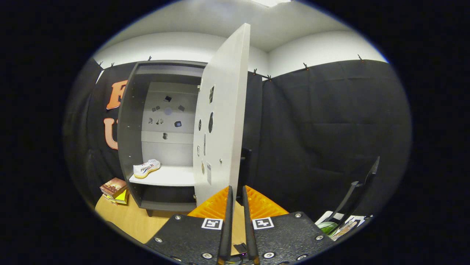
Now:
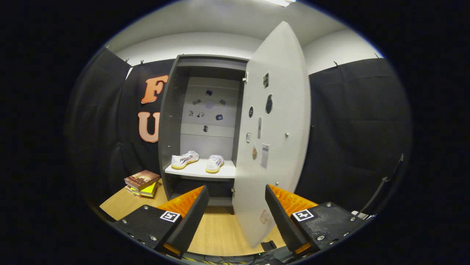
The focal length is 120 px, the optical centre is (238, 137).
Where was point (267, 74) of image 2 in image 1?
[213, 88]
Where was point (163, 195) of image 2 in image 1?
[134, 202]
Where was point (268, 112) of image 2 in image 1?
[209, 130]
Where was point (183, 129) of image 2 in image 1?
[143, 137]
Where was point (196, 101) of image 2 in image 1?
[155, 108]
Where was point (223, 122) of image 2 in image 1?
[181, 128]
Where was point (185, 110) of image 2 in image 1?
[145, 118]
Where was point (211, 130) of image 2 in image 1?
[170, 137]
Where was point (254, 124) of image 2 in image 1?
[201, 139]
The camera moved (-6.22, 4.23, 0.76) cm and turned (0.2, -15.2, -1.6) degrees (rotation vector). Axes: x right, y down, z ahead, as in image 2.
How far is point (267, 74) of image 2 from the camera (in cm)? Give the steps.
Same point in image 1: (213, 88)
Lens distortion: too large to triangulate
Depth by eye ≈ 26.4 cm
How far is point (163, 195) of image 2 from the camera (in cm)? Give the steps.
Same point in image 1: (134, 202)
Lens distortion: too large to triangulate
Depth by eye ≈ 57.4 cm
